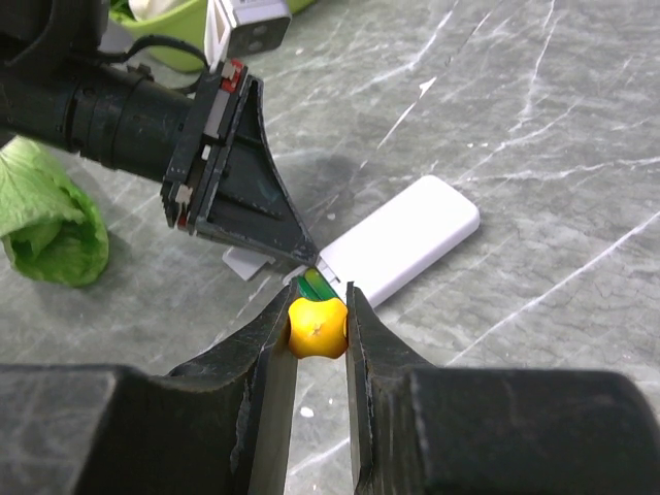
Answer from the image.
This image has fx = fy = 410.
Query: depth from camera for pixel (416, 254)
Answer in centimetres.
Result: 25.5 centimetres
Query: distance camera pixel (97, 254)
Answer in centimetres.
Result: 34.4 centimetres
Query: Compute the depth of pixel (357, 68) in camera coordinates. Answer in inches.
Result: 16.4 inches
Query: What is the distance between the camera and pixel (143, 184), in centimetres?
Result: 40.4 centimetres
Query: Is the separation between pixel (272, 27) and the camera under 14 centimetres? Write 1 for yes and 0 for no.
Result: 0
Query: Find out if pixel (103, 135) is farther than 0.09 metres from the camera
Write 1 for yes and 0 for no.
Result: 1
